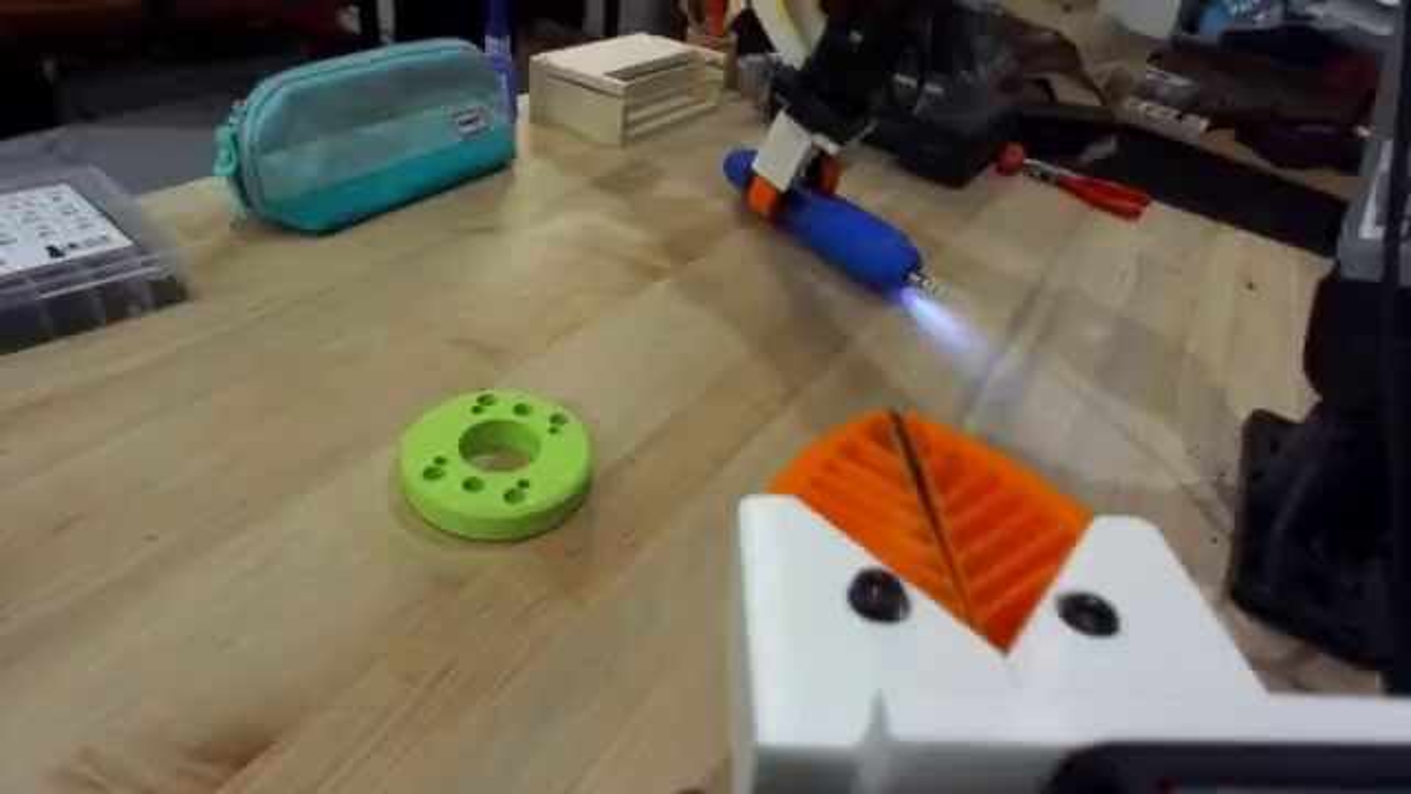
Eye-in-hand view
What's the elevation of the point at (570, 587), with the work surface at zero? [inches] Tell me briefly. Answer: Its height is 0.0 inches.
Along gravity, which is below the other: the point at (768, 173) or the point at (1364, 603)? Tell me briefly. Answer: The point at (1364, 603) is lower.
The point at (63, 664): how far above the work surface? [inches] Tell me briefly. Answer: Its height is 0.0 inches.
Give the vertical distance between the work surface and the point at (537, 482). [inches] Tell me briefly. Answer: Its height is 0.8 inches.
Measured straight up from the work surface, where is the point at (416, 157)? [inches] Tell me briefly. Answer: It's 1.1 inches up.
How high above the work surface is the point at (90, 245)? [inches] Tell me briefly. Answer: It's 1.4 inches up.
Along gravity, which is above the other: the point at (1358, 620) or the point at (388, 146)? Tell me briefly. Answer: The point at (388, 146) is higher.
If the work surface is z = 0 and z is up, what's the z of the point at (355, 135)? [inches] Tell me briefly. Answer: It's 2.1 inches up.
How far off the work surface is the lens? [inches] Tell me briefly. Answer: It's 11.1 inches up.
